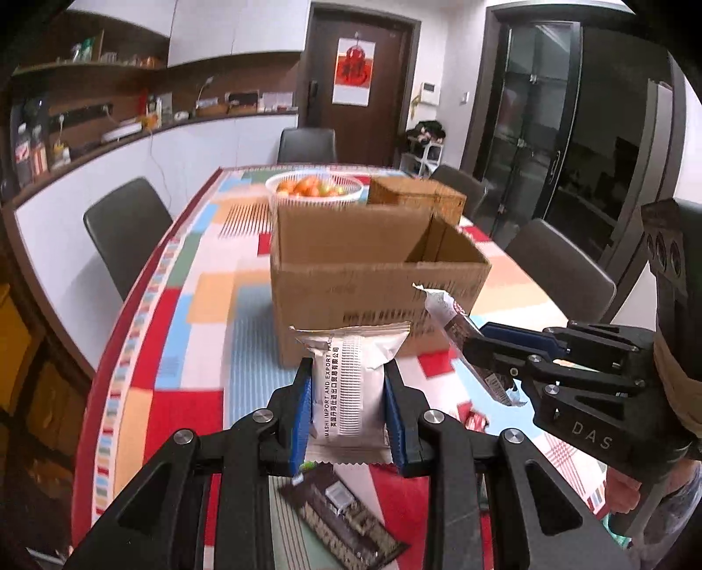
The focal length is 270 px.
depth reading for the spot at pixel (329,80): 179.1 centimeters
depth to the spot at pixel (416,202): 63.4 centimeters
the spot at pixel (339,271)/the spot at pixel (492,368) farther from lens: the spot at pixel (339,271)
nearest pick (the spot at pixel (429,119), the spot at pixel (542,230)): the spot at pixel (542,230)
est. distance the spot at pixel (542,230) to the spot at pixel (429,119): 203.7 centimeters
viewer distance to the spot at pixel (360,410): 9.8 centimeters
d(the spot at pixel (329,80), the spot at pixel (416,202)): 206.1 centimeters
